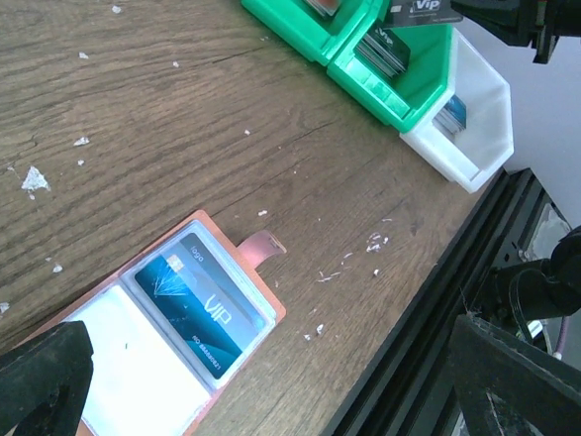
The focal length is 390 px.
You're trying to reach the blue credit card at pixel (186, 282). Move left or right? left
How far does the blue credit card at pixel (186, 282) lie from the point of view of this shot? (Unit: centimetres) 25.9 cm
